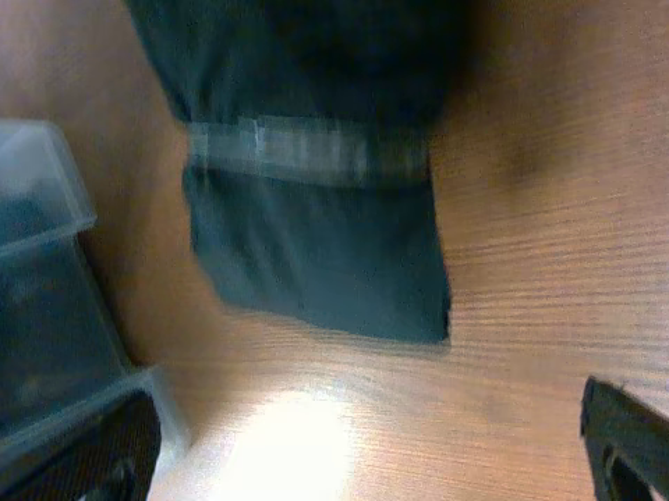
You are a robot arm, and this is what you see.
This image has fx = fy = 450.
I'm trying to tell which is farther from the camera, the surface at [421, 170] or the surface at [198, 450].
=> The surface at [198, 450]
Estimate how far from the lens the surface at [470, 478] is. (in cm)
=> 18.9 cm
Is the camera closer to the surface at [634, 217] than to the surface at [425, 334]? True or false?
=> True
